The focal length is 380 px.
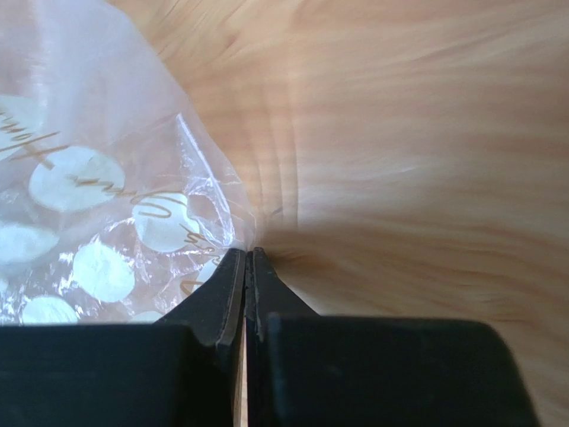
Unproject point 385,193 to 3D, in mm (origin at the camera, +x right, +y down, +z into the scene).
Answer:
(29, -6, 116)

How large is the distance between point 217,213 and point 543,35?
0.113 m

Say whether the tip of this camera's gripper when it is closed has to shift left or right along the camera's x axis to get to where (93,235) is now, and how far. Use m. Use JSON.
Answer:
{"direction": "left", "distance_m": 0.076}

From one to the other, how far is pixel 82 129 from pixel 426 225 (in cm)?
15.8

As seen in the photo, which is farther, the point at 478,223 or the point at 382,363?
the point at 478,223

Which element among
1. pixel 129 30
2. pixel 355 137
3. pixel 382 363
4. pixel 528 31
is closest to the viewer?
pixel 382 363

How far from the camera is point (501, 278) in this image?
0.338 feet

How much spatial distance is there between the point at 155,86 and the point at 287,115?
0.229ft

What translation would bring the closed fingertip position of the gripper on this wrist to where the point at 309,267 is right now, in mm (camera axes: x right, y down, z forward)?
(25, 3, -10)

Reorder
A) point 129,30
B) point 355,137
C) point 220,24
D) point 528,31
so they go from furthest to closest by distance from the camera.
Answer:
point 129,30, point 220,24, point 355,137, point 528,31

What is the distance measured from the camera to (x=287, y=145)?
0.133 m

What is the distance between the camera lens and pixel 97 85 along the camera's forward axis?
0.173 metres

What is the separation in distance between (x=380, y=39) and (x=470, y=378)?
97 mm

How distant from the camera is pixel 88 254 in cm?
17.8

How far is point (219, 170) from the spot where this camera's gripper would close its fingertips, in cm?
3.6

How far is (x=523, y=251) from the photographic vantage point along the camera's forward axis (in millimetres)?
99

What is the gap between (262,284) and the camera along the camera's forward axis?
0.103 meters

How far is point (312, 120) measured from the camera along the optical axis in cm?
12.5

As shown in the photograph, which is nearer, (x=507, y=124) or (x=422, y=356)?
(x=422, y=356)

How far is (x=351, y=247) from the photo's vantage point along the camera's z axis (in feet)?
0.417

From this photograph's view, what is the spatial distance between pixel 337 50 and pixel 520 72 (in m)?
0.047

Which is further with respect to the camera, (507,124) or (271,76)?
(271,76)

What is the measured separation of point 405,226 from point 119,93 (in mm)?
137

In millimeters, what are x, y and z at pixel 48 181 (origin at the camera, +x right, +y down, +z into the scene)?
(-119, -16, 181)

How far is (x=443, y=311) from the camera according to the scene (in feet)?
0.373

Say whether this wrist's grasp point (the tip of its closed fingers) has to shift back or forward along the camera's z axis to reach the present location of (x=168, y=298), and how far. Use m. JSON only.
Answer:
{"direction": "forward", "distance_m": 0.019}

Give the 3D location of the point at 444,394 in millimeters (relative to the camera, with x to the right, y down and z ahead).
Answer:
(13, 14, 32)
